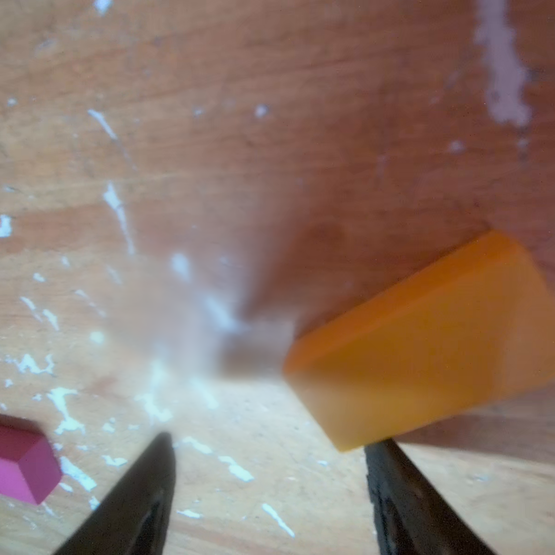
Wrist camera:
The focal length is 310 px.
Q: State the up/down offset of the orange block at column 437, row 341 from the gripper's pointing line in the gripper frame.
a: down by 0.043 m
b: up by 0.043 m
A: b
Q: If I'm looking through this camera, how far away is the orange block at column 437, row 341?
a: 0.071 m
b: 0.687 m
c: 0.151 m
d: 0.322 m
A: a
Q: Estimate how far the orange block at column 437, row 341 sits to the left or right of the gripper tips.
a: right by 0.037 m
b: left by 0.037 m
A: a
